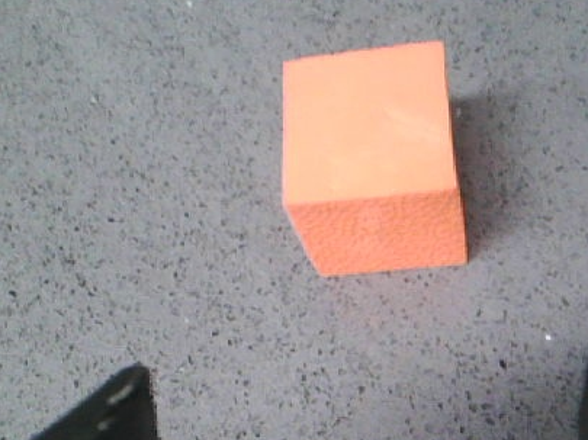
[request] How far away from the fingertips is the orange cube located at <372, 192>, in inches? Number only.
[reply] 4.8
